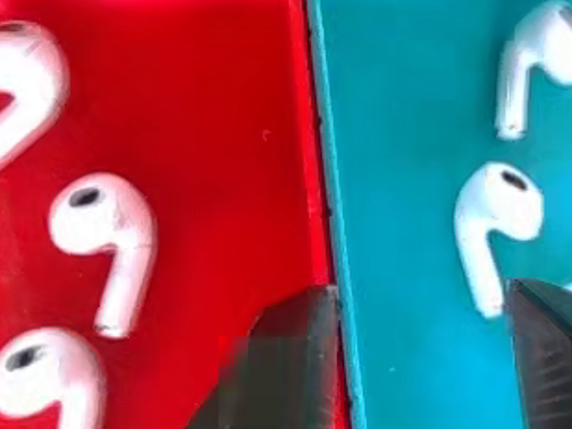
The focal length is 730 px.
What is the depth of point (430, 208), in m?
0.181
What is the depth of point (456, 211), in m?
0.180
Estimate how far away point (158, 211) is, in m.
0.175
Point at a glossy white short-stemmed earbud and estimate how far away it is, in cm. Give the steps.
Pixel: (12, 58)
Endpoints: (9, 160), (12, 22)
Apparent size = √((12 - 9)² + (160 - 22)²) = 138 px
True size ≈ 3.3 cm
Distance from the camera = focal length × true size / apparent size = 730 × 3.3 / 138 = 17.5 cm
